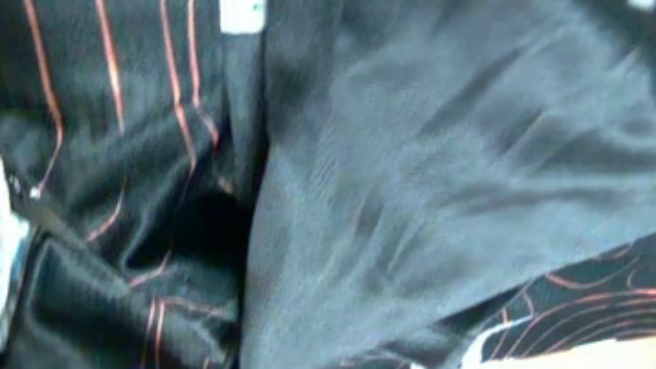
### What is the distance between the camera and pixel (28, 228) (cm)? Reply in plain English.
The depth is 15.0 centimetres.

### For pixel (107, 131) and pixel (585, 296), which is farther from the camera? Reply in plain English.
Looks like pixel (585, 296).

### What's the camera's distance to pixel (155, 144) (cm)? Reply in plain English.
About 12.9 centimetres from the camera.

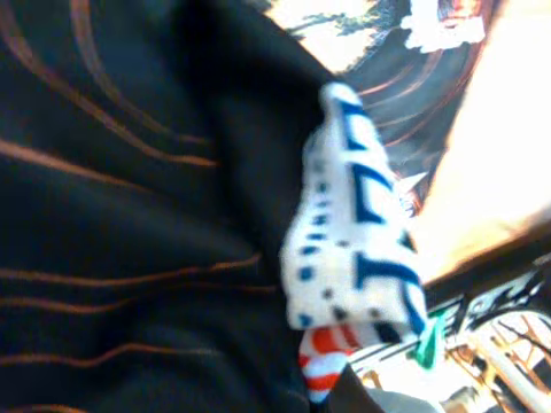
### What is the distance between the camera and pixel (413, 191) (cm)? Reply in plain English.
The depth is 24.3 centimetres.

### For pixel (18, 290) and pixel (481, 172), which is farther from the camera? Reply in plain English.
Looks like pixel (481, 172).

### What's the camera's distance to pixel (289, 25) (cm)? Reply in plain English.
About 14.8 centimetres from the camera.

